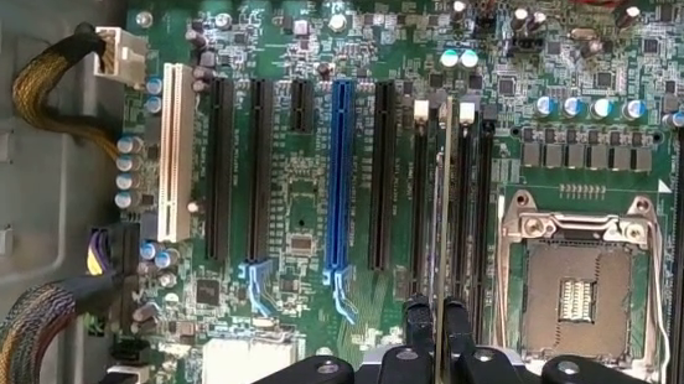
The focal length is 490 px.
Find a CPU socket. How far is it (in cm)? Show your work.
Pixel: (576, 286)
Edges: (498, 276), (656, 284)
Span in pixels = √((656 − 498)² + (284 − 276)²) = 158 px
True span ≈ 7.5 cm
Distance = focal length × true span ÷ span in pixels = 490 × 7.5 ÷ 158 = 23.3 cm
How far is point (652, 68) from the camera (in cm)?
22.9
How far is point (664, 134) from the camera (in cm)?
22.9
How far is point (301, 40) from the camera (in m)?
0.24
